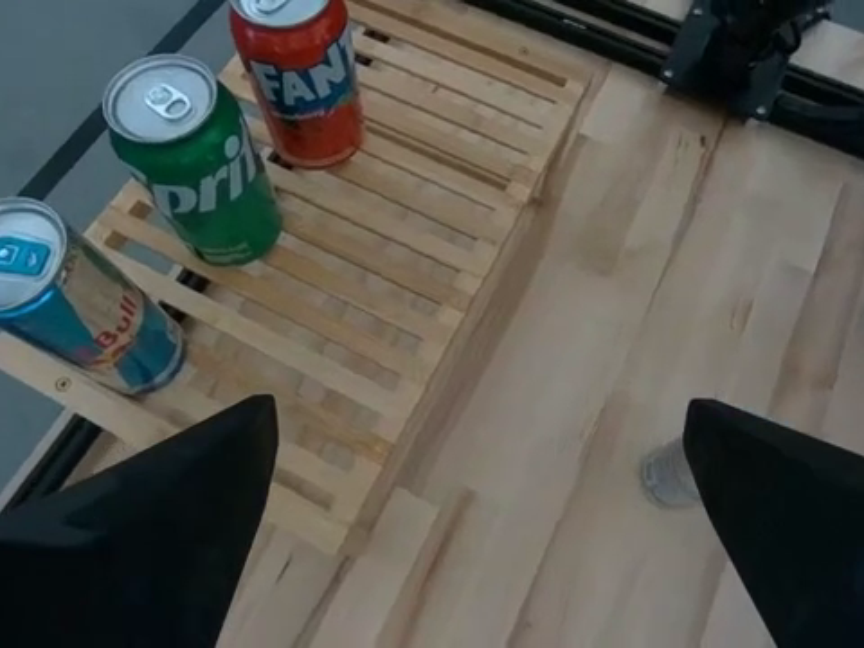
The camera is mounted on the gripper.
**Would at least one of these be false in the camera view: 'the slim can @ (x=26, y=276) is right of the gripper', 'the gripper is left of the slim can @ (x=26, y=276)'?**
yes

**A list of the two items meant to run from left to right was accidentally written right to left. Which item heads that mistaken list, the slim can @ (x=26, y=276) or the green aluminium can @ (x=180, y=141)?**
the green aluminium can

